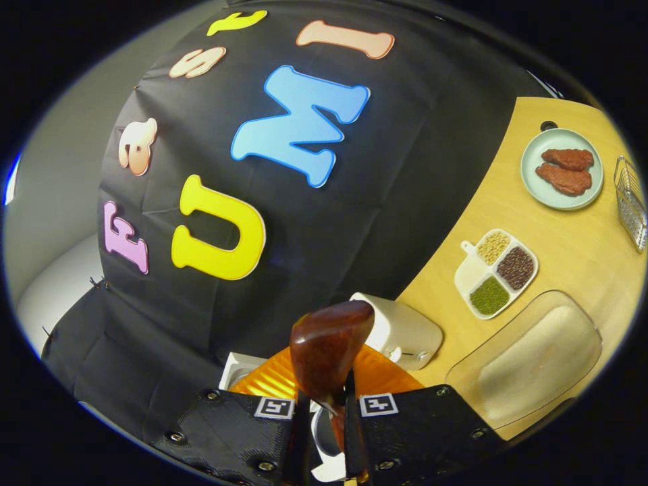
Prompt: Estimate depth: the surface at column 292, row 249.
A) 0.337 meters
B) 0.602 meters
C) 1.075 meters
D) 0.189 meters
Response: B

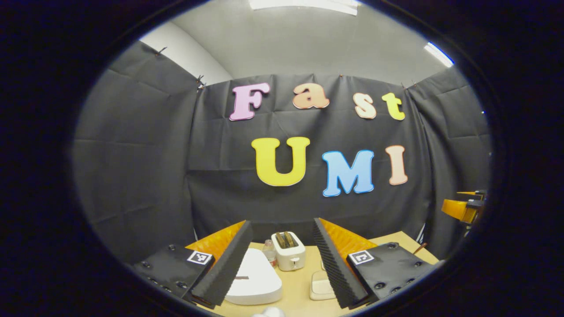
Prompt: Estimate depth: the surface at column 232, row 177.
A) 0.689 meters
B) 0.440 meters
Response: A

